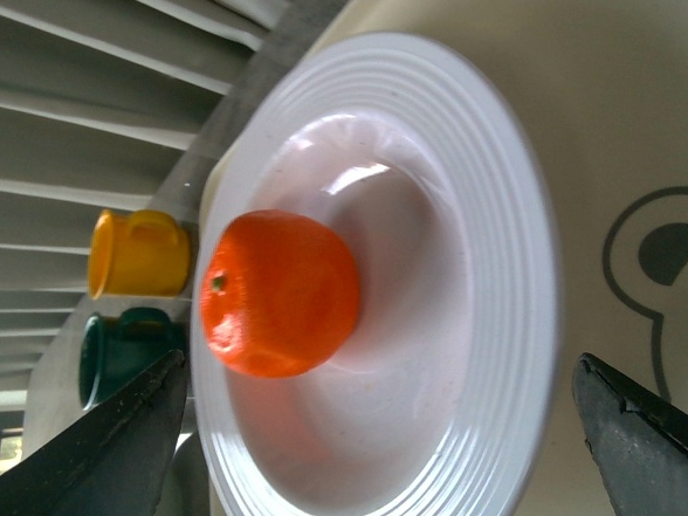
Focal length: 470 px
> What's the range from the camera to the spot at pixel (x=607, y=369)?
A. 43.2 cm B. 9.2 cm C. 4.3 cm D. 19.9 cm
B
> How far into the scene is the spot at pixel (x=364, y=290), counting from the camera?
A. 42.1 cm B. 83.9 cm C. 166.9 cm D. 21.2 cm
D
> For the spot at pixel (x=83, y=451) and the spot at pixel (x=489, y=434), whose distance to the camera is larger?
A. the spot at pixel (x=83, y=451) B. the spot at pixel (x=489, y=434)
B
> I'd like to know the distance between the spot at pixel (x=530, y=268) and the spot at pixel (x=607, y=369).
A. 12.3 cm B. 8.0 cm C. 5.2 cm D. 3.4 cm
D
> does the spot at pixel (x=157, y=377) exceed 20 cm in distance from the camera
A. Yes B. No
B
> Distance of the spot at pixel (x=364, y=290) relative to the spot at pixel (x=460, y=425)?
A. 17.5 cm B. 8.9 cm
B
